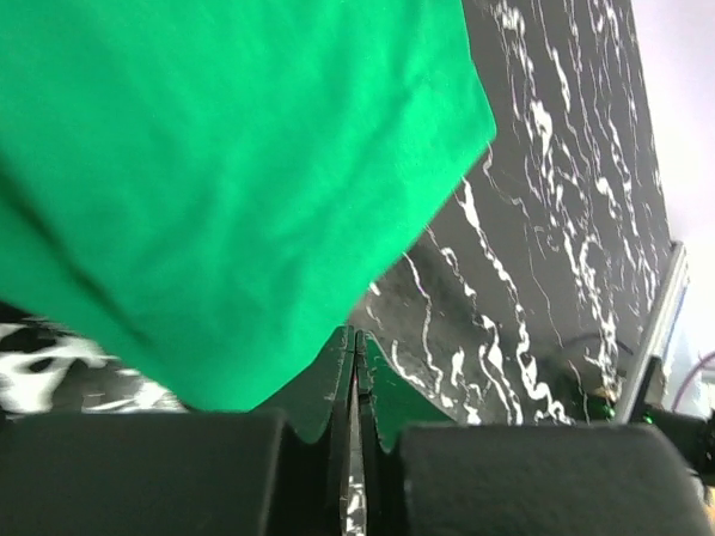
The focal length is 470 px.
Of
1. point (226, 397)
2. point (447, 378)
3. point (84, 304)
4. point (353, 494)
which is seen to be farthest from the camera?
point (447, 378)

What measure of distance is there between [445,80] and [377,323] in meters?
0.128

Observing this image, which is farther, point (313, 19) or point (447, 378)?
point (447, 378)

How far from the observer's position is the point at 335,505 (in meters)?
0.056

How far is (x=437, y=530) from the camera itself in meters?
0.029

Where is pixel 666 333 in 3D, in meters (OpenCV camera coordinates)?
(0.445, 0.094, 0.660)

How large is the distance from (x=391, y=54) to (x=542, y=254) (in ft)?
0.775

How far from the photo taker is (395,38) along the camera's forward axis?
8.13 inches

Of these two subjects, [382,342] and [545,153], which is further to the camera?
[545,153]

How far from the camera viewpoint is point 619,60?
1.601 ft

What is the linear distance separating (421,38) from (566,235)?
259mm

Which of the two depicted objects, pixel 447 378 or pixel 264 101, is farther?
pixel 447 378

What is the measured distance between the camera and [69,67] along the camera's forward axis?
0.407ft

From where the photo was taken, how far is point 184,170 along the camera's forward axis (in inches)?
5.96

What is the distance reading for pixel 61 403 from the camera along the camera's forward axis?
14.8 centimetres

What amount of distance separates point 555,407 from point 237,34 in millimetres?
392

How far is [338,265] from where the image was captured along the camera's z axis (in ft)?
0.644

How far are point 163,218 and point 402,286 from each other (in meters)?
0.146

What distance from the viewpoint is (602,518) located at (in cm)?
2.9

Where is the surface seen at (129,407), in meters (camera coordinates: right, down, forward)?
(-0.080, 0.049, 0.163)

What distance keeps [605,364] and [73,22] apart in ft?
1.765

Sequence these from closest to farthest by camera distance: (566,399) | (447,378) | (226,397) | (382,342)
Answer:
(226,397), (382,342), (447,378), (566,399)

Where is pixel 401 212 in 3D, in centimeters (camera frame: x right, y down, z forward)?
(2.0, -2.5, 21.5)
